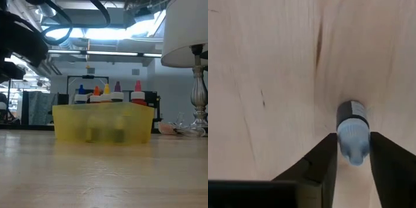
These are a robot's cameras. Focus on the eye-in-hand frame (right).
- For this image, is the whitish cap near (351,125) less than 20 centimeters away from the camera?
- yes
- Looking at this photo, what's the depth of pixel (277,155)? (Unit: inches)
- approximately 6.0 inches
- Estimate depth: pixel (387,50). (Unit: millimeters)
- approximately 110 millimeters
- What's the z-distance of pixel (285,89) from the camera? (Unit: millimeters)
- approximately 128 millimeters
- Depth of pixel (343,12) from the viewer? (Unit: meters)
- approximately 0.105 meters
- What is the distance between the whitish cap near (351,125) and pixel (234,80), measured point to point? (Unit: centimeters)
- approximately 8.1 centimeters
